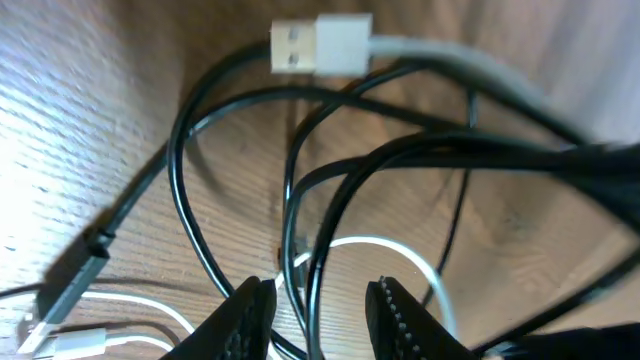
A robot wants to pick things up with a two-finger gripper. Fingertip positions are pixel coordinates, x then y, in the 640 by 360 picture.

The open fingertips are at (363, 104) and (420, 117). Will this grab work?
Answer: No

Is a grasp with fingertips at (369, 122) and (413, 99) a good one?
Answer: No

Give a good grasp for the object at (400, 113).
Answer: [[380, 136], [403, 83]]

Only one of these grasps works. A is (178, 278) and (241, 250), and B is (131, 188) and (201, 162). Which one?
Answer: A

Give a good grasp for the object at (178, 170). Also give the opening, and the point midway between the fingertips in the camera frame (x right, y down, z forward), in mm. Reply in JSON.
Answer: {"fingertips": [[149, 269], [248, 225]], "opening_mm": 45, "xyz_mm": [-55, 30, 146]}

